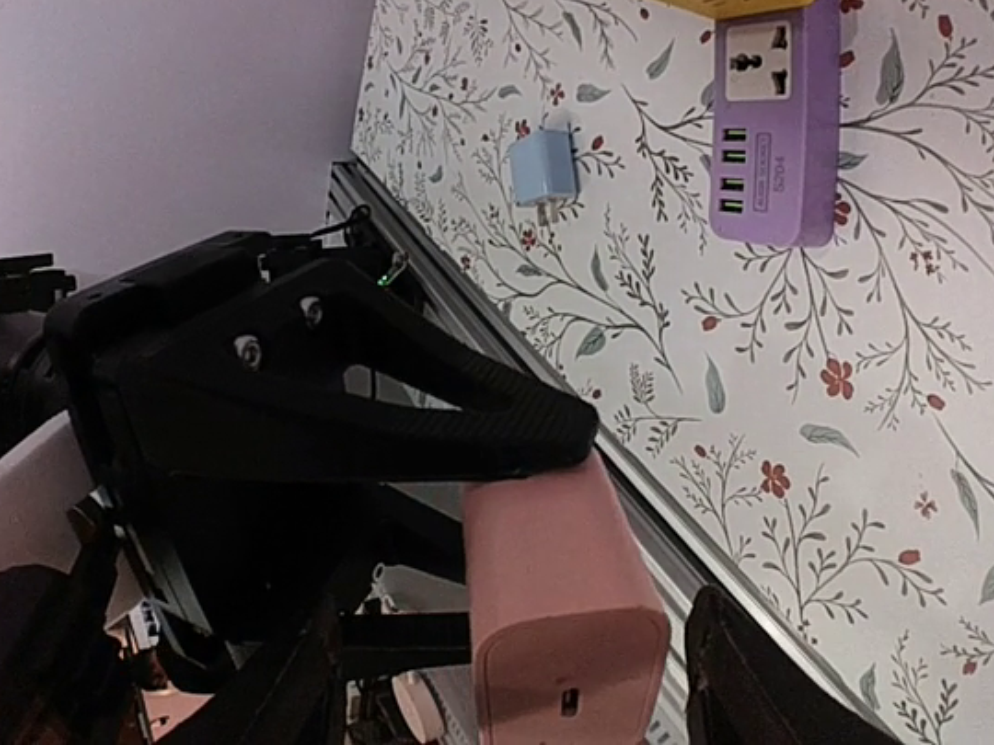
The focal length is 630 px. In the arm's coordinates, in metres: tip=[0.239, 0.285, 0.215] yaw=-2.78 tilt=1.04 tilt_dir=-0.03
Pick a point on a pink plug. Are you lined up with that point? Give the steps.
Pink plug: at (567, 617)
Where the gripper would land if it went straight down: (955, 396)
Gap right in the picture ≈ 0.021 m, after correcting for the viewing angle (in raw pixels, the point is left of the landing spot)
Gap up in the picture ≈ 0.015 m, after correcting for the viewing angle (in raw pixels, the point is below the landing spot)
Picture right, in the arm's axes = (cos(yaw), sin(yaw)) = (cos(-2.78), sin(-2.78)) = (-0.935, -0.354)
Picture up, in the arm's axes = (-sin(yaw), cos(yaw)) = (0.354, -0.935)
Move = gap right × picture right + gap up × picture up = 0.021 × (-0.935, -0.354) + 0.015 × (0.354, -0.935) = (-0.014, -0.021) m
New position = tip + move = (0.239, 0.285) + (-0.014, -0.021) = (0.225, 0.264) m
Distance to move = √((-0.014)² + (-0.021)²) = 0.025 m
Lined up (within 0.02 m)? 0.025 ≥ 0.02, so no
